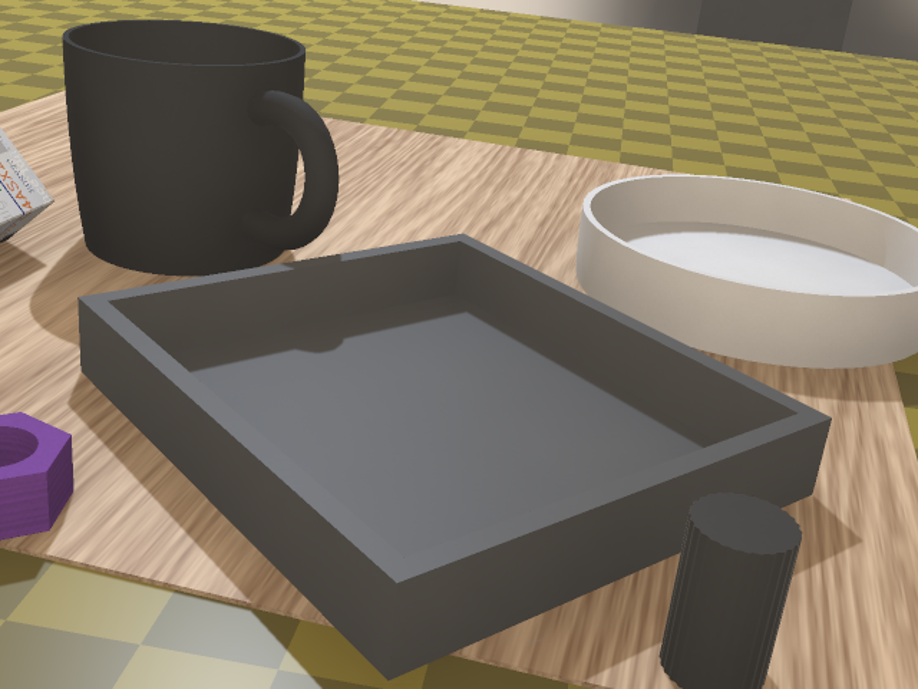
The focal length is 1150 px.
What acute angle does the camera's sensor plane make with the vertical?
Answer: About 24 degrees
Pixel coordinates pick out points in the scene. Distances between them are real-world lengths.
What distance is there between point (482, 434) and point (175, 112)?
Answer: About 134 mm
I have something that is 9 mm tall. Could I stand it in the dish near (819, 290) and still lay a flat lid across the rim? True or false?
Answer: True
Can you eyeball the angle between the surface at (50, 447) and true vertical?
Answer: About 89 degrees
